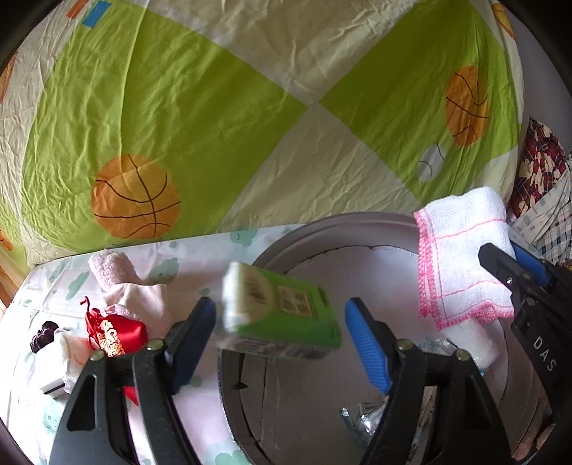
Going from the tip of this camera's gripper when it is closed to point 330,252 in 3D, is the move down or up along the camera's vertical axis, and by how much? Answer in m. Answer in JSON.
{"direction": "up", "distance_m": 0.026}

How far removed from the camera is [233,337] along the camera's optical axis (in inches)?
3.58

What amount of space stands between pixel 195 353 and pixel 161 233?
278 mm

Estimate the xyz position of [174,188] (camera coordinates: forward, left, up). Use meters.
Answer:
(0.253, 0.136, 0.073)

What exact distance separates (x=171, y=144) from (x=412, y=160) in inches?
13.47

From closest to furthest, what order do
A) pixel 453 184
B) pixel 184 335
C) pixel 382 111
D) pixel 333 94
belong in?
pixel 184 335
pixel 333 94
pixel 382 111
pixel 453 184

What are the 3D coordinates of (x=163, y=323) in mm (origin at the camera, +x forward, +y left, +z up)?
(175, 110, -74)

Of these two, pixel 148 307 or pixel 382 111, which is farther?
pixel 382 111

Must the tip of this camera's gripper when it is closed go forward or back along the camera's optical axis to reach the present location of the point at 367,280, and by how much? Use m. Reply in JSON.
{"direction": "forward", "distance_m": 0.090}

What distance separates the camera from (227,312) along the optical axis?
9.5cm

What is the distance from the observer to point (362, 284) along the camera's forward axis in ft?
0.710

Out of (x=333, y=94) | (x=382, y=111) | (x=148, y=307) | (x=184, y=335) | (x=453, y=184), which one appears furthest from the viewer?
(x=453, y=184)

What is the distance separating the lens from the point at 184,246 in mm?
305

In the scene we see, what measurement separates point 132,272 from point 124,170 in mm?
127

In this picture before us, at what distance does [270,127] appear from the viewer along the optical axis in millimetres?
229

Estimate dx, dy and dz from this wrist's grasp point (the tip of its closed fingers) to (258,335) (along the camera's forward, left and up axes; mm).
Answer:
(-38, 9, -6)

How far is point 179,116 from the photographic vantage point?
0.190 m

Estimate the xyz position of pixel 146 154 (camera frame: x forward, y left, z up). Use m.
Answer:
(0.208, 0.158, 0.107)

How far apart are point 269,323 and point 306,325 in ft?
0.059

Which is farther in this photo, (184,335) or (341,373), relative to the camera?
(341,373)

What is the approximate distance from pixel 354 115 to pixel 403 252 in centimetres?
18.6

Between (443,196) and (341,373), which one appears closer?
(341,373)

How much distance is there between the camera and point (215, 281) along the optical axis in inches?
9.77

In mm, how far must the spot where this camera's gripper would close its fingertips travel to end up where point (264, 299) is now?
29

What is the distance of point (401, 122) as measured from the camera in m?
0.246

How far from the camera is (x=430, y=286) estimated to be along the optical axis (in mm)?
138

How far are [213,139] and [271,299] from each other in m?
0.201
